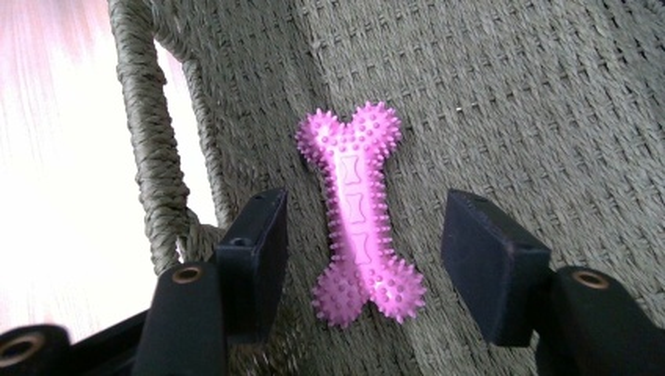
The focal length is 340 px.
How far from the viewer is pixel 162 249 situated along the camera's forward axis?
0.304 ft

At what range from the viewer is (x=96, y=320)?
0.223 meters

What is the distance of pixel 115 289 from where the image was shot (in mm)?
225

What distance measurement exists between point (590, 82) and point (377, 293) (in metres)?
0.172

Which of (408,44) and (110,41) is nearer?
(408,44)

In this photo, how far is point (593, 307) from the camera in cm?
5.8

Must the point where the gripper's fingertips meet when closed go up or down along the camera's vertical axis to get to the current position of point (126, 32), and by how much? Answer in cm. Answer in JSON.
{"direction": "up", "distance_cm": 5.7}

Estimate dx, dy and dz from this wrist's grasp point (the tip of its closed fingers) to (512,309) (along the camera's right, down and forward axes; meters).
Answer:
(0.029, 0.019, -0.041)

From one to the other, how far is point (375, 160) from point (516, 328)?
0.388ft

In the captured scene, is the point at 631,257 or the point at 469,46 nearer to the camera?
the point at 631,257

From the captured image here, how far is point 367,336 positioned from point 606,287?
0.479 ft

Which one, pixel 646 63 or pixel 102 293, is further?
pixel 102 293

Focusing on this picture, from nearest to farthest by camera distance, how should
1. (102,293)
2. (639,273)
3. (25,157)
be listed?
(639,273), (102,293), (25,157)

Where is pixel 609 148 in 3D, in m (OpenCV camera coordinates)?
(0.154, -0.022, 0.188)

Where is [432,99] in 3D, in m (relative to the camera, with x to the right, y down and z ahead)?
(0.061, -0.054, 0.208)

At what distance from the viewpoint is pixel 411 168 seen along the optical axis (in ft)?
0.667

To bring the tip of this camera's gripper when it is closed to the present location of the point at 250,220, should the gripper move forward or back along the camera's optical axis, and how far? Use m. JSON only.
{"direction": "back", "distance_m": 0.031}

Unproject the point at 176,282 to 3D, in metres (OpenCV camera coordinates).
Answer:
(-0.030, 0.018, 0.064)

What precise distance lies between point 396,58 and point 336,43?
0.134 ft

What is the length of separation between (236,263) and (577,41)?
23.6 centimetres

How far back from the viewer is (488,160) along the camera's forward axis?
198mm

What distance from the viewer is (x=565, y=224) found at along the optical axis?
7.30 inches

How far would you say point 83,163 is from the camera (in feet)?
0.799

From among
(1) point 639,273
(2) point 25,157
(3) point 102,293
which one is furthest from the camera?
(2) point 25,157

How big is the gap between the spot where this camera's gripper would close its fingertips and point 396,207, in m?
0.093

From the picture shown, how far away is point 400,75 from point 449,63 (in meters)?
0.031

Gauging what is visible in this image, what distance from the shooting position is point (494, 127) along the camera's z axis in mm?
200
